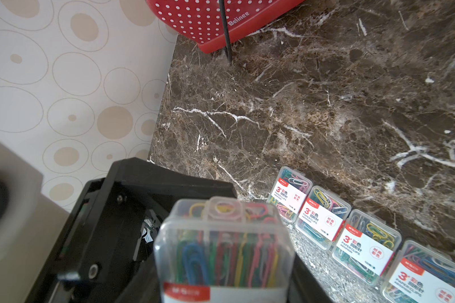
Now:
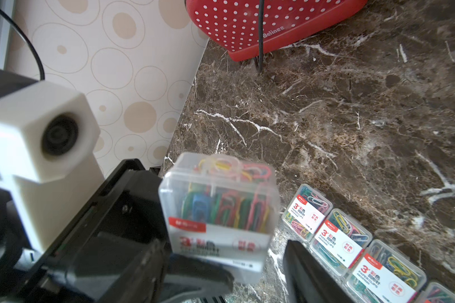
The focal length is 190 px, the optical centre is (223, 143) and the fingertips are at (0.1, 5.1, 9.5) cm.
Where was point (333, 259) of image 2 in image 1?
[317, 235]
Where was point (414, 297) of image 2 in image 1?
[392, 257]
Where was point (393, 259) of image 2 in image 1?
[371, 225]
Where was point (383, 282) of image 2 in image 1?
[364, 248]
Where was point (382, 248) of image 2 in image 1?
[361, 217]
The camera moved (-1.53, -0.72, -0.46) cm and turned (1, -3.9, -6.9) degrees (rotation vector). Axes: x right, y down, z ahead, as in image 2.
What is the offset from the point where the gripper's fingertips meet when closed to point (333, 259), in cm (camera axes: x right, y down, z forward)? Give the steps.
In image 1: (317, 235)
Lens distortion: small, but non-square pixels can throw off triangulation
Estimated depth ≈ 25.8 cm
Right of the camera ≈ 14.9 cm
Down from the camera ≈ 14.8 cm
Offset = (right, down, depth) - fingertips = (14.9, 14.8, 25.8) - (0.1, 5.1, 9.5) = (14.8, 9.7, 16.3) cm
Between the fingers? no
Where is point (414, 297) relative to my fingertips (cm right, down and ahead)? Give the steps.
In image 1: (392, 257)
Lens distortion: small, but non-square pixels can throw off triangulation
Estimated depth ≈ 20.3 cm
Right of the camera ≈ 20.5 cm
Down from the camera ≈ 15.5 cm
Offset = (right, down, depth) - fingertips = (20.5, 15.5, 20.3) - (0.1, 5.1, 9.5) = (20.4, 10.4, 10.8) cm
Between the fingers? no
